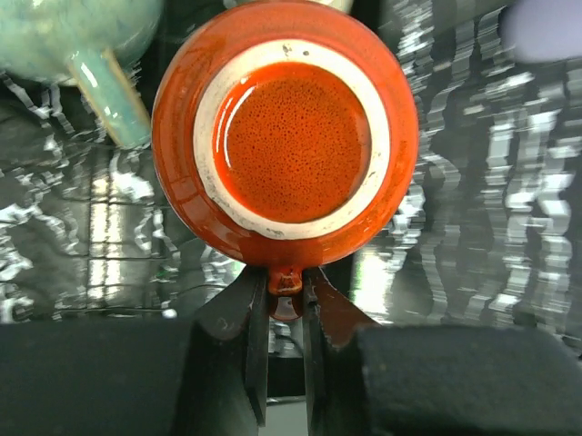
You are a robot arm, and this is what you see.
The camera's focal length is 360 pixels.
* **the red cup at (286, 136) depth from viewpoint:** 8.8 cm
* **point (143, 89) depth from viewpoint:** 23.8 cm
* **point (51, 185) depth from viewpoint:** 23.2 cm
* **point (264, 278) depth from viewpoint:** 11.4 cm
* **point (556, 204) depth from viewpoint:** 34.7 cm
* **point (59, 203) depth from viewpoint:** 23.4 cm
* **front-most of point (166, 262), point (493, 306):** point (166, 262)
